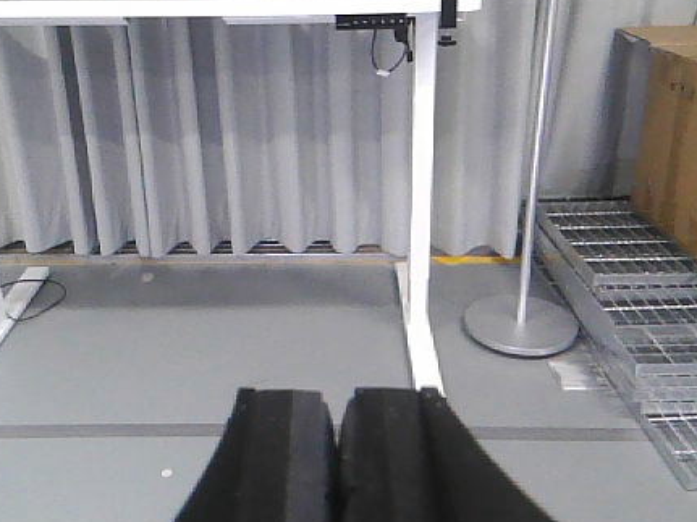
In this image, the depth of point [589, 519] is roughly 142.7 centimeters.
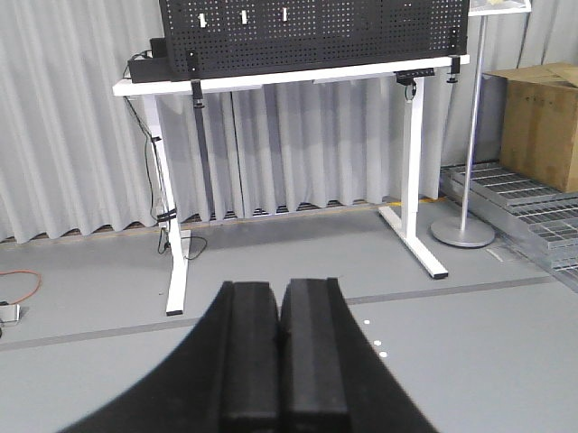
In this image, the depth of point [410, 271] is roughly 184.1 centimeters.
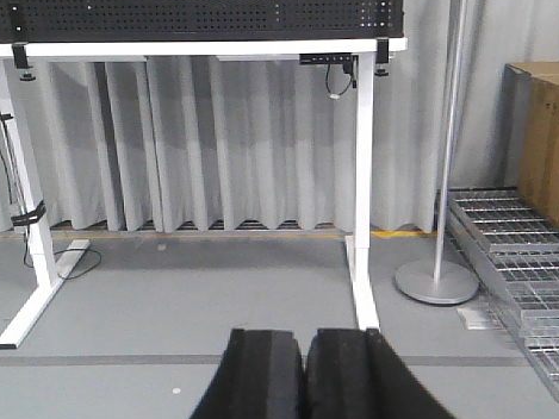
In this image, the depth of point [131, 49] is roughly 144.4 centimeters.
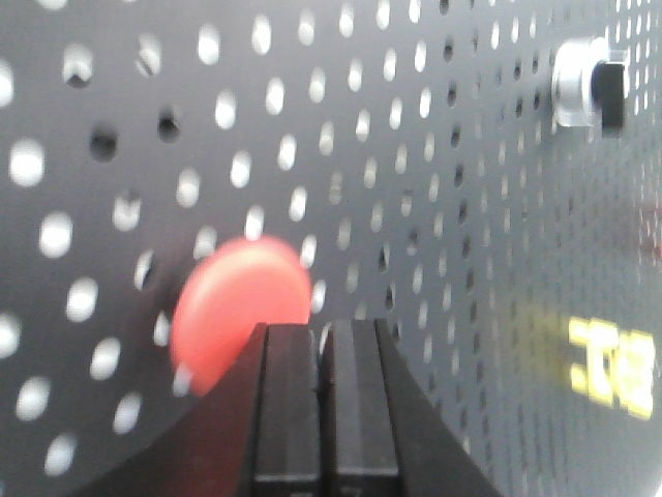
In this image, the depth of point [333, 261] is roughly 16.3 centimeters.
